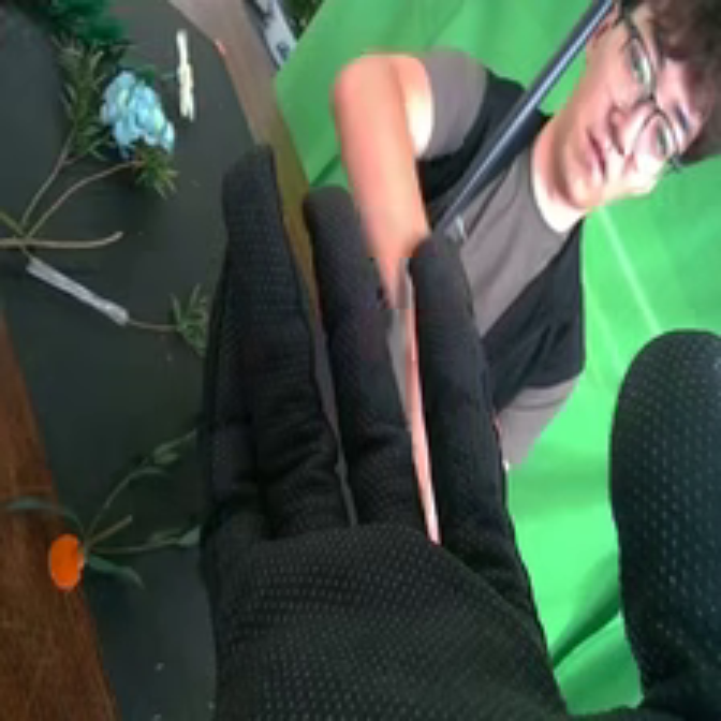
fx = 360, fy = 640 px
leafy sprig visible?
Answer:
Yep
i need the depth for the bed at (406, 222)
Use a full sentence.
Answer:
I'd need a view that shows the bed, and this one doesn't.
